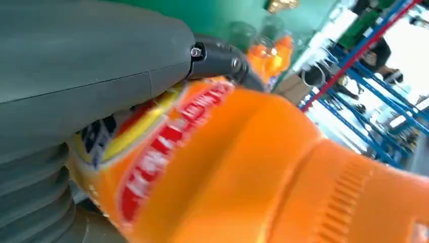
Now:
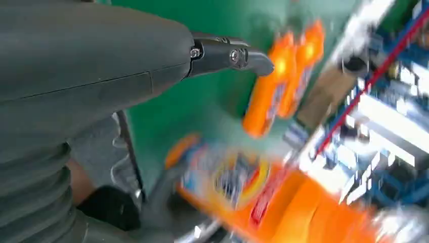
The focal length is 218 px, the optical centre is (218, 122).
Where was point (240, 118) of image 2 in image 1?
hidden
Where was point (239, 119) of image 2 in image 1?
hidden
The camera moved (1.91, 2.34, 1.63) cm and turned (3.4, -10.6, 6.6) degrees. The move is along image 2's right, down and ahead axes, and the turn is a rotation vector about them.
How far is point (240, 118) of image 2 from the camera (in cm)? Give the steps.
Match in image 1: hidden, so can't triangulate
Estimated depth: about 61.3 cm
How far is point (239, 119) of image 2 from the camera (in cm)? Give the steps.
Match in image 1: hidden, so can't triangulate
Estimated depth: about 61.3 cm
